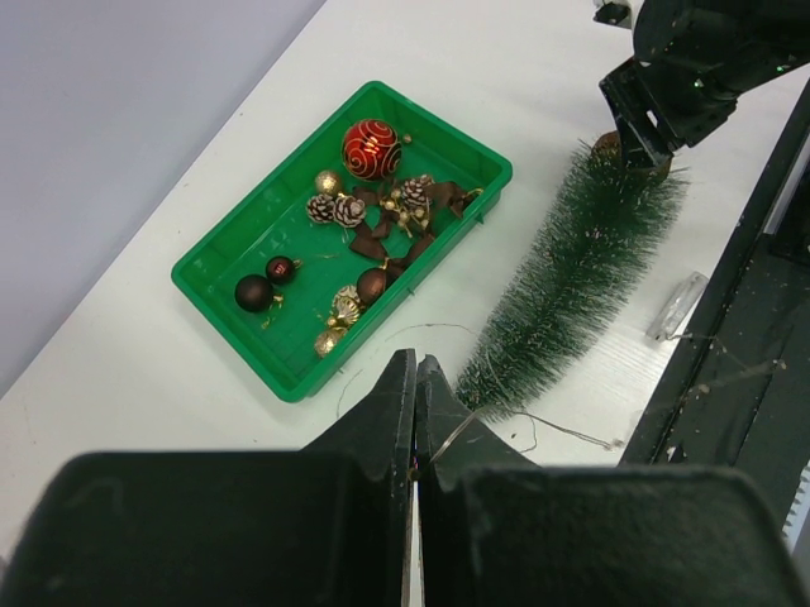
Prompt: To grasp the red glitter ball at <372, 149>, what opening width is needed?
Response: About 7.2 cm

Prompt: Range to the red glitter ball at <372, 149>?
Response: About 61.1 cm

